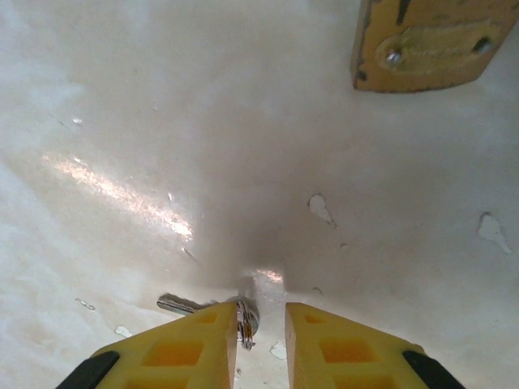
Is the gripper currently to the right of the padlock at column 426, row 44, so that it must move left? No.
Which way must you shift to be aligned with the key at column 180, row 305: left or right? Left.
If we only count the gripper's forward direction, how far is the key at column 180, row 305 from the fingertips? 12 millimeters.
